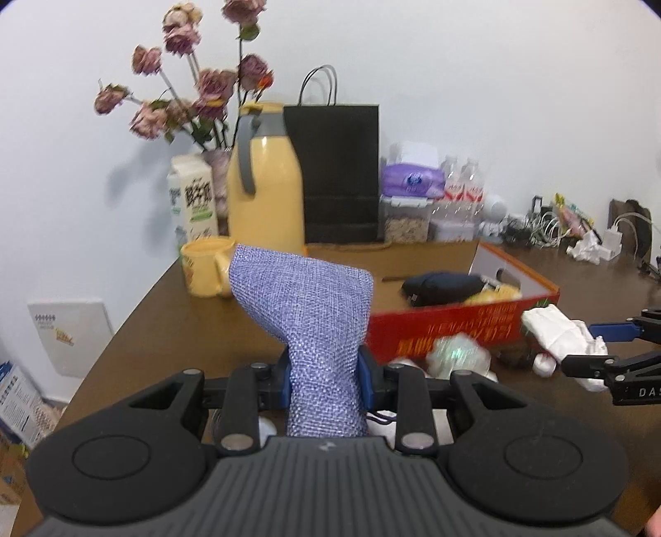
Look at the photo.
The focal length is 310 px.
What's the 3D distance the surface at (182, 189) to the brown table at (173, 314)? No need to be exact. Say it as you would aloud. twenty-four centimetres
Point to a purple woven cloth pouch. (305, 314)
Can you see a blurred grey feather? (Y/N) N
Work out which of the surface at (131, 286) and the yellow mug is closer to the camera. the yellow mug
